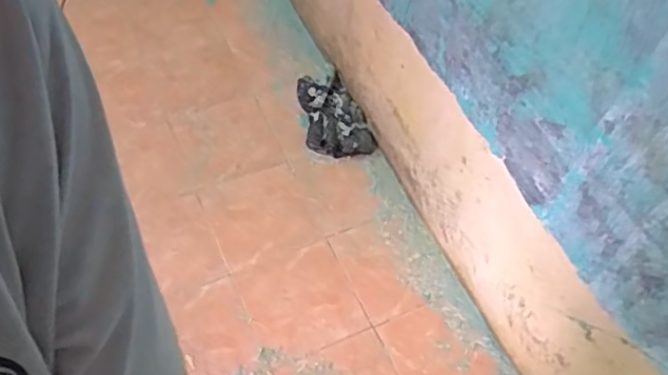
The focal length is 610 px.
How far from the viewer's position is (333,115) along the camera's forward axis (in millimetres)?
2009

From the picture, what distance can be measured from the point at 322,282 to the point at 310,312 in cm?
9.5

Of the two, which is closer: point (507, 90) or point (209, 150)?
point (507, 90)

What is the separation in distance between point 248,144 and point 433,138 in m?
0.613

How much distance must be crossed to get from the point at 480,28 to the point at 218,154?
0.938 m

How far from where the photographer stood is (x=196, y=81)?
2.036 metres

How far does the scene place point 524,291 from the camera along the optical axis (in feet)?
4.684

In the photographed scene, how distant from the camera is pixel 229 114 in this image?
1968 millimetres

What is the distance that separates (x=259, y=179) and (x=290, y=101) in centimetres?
31.9

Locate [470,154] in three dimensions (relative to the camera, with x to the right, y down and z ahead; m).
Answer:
(0.329, -0.080, 1.465)

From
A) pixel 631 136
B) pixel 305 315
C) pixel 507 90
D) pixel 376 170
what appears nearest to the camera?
pixel 631 136

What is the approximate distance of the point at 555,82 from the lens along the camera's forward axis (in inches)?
43.91

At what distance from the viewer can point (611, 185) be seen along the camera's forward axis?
107.2 cm

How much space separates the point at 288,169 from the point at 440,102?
22.27 inches

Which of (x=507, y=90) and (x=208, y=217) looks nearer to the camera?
(x=507, y=90)

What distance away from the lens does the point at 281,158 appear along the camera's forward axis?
1.900 m

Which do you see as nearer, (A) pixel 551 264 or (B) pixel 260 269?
(A) pixel 551 264

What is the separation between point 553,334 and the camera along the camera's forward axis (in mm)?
1380

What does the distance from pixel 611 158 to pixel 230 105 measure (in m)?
1.272

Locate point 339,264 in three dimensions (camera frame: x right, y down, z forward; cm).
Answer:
(1.6, 22.0, 172.3)

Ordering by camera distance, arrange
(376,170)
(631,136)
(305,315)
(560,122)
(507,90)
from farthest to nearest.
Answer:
(376,170)
(305,315)
(507,90)
(560,122)
(631,136)

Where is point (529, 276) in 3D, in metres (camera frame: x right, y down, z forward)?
(0.448, 0.204, 1.393)

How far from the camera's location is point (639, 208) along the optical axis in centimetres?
102.3
